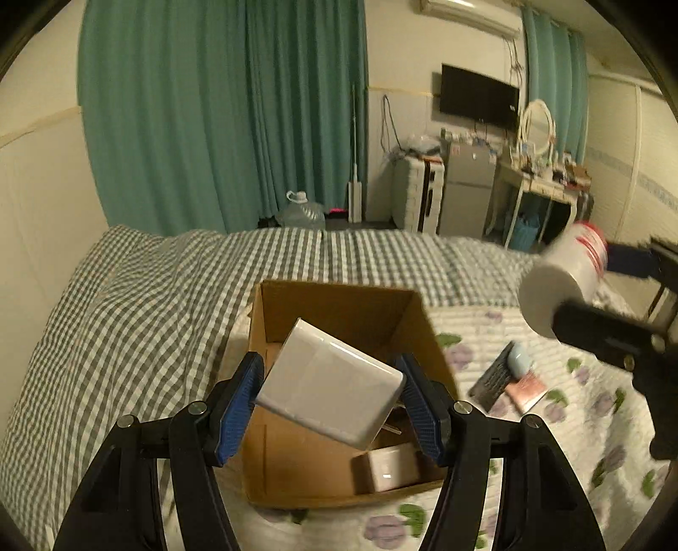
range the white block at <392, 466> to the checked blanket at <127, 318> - 388 mm
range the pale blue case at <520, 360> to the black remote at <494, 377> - 54 mm
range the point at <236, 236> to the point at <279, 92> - 1773 mm
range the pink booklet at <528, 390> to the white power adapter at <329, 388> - 383 mm
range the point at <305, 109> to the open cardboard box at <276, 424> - 2130 mm
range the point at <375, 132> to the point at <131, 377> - 2113 mm
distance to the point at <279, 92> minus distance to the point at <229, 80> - 374 mm
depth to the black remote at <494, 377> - 302 mm
